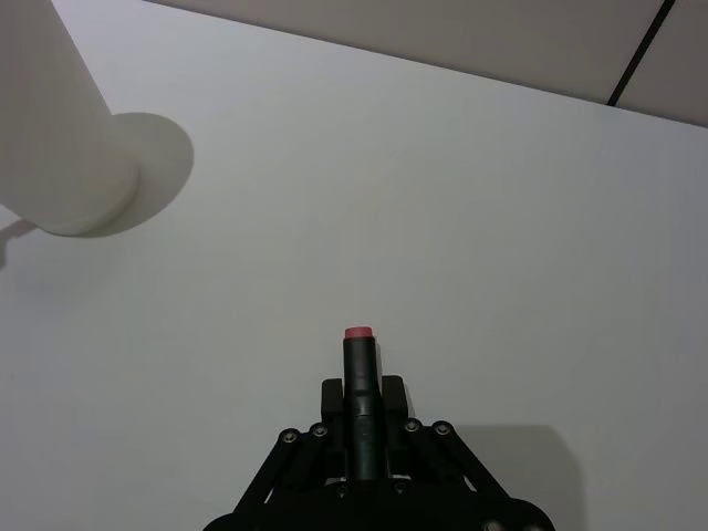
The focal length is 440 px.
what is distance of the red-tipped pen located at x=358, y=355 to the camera The camera is 16.9 centimeters from the red-tipped pen located at x=358, y=355.
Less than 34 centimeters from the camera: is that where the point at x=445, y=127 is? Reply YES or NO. YES.
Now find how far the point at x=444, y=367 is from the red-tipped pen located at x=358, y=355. I get 5.0 centimeters.
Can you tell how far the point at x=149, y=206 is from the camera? Roughly 24.6 centimeters.
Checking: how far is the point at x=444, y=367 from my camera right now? That's 19.7 centimeters.
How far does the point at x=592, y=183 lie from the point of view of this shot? 23.3 centimeters from the camera.
